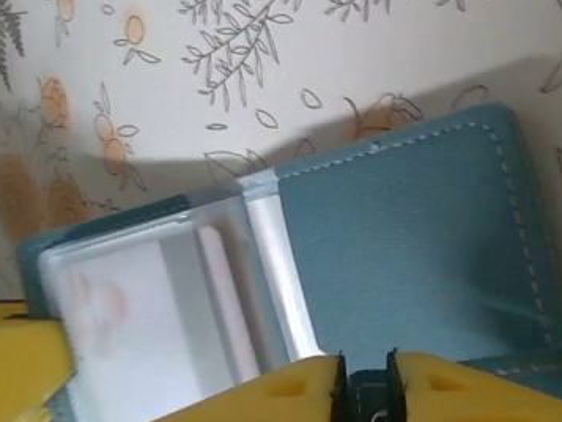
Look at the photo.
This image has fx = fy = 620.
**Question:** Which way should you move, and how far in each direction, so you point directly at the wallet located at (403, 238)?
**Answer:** 7 millimeters right, 6 millimeters up

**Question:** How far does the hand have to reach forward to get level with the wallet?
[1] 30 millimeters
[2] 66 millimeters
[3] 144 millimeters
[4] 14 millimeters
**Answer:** [1] 30 millimeters

